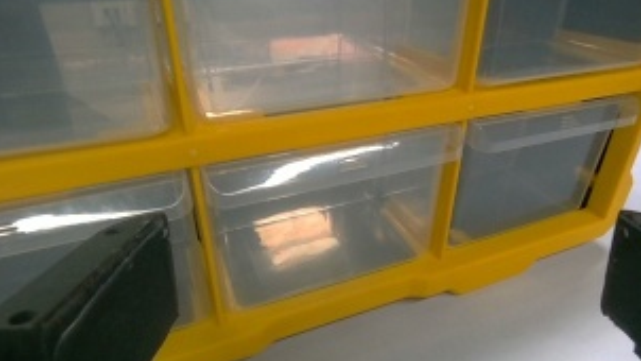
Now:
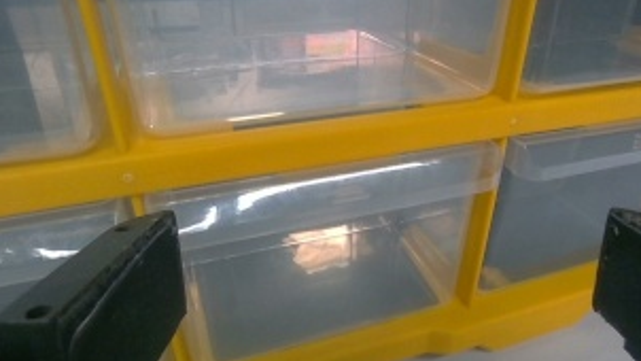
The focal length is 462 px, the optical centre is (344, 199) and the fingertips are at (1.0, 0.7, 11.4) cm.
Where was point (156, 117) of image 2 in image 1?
[210, 106]
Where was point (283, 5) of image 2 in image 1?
[280, 8]
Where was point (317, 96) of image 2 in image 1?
[319, 90]
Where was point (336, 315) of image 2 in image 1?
[335, 268]
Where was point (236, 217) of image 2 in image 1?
[268, 182]
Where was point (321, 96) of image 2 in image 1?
[322, 90]
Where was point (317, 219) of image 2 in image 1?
[327, 184]
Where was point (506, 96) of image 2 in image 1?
[465, 88]
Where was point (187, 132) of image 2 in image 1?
[232, 118]
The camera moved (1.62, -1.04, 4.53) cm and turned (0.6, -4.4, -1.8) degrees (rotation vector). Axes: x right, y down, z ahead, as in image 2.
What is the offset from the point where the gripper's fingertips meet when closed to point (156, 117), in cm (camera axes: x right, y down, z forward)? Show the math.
Match in image 1: (210, 106)
Lens distortion: small
Without the rotation = (210, 106) rotated by (-0.6, 4.4, 1.8) degrees = (251, 109)
Shift in x = 251 - 156 = 95 px
Pixels from centre = 251 - 344 = -93 px
Depth = (focal length * move right - pixels from centre * move ahead) / shift = (462 * 1.62 - (-93) * 4.53) / 95 = (748.44 - (-421.29)) / 95 = 1169.73 / 95 = 12.3 cm
Right of the camera = (x - centre x) * depth / focal length = (156 - 344) * 12.3 / 462 = -5.0 cm
Down from the camera = (y - centre y) * depth / focal length = (117 - 199) * 12.3 / 462 = -2.2 cm
From the fingertips = (right, down, depth) - fingertips = (-5.0, -2.2, 12.3) - (1.0, 0.7, 11.4) = (-6.0, -2.9, 0.9) cm
If I closed now, would that point be between the fingertips? no
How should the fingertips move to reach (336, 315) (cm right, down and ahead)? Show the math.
Match in image 1: (335, 268)
Lens distortion: small
Without the rotation = (335, 268) rotated by (-0.6, 4.4, 1.8) degrees = (368, 273)
Shift in y = 273 - 315 = -42 px
Pixels from centre = 273 - 199 = 74 px
Depth = (focal length * move down - pixels from centre * move ahead) / shift = (462 * (-1.04) - 74 * 4.53) / (-42) = (-480.48 - 335.22) / (-42) = -815.7 / (-42) = 19.4 cm
Right of the camera = (x - centre x) * depth / focal length = (336 - 344) * 19.4 / 462 = -0.3 cm
Down from the camera = (y - centre y) * depth / focal length = (315 - 199) * 19.4 / 462 = 4.9 cm
From the fingertips = (right, down, depth) - fingertips = (-0.3, 4.9, 19.4) - (1.0, 0.7, 11.4) = (-1.3, 4.2, 8.0) cm
If I closed now, would that point be between the fingertips? no
